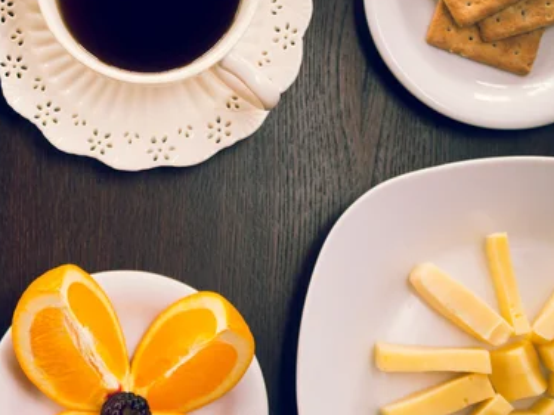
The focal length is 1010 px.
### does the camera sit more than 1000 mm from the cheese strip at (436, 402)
nope

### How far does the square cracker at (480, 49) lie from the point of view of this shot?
Maybe 49.4 cm.

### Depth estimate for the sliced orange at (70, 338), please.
Roughly 44.9 cm from the viewpoint.

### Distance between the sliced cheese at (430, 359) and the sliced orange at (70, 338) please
17.1 cm

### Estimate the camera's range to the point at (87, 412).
The depth is 46.4 cm.

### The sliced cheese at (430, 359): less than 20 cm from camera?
nope

